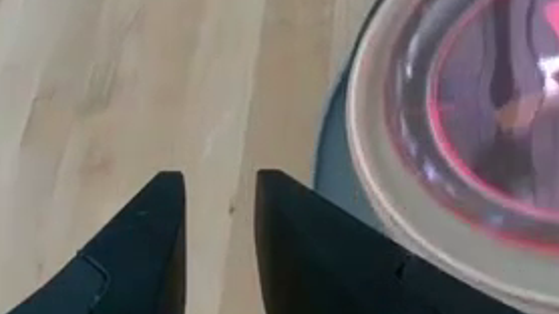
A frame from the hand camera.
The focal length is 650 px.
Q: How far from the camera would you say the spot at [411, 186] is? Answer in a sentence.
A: The distance between the lens and the spot at [411, 186] is 27.7 cm.
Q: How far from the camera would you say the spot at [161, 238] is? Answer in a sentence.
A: The distance between the lens and the spot at [161, 238] is 7.8 cm.
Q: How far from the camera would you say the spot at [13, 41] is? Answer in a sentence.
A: The distance between the lens and the spot at [13, 41] is 51.7 cm.
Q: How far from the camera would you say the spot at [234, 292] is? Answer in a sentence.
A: The distance between the lens and the spot at [234, 292] is 34.8 cm.
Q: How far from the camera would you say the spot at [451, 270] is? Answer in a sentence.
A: The distance between the lens and the spot at [451, 270] is 25.6 cm.
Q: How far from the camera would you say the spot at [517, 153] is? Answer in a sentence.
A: The distance between the lens and the spot at [517, 153] is 27.7 cm.
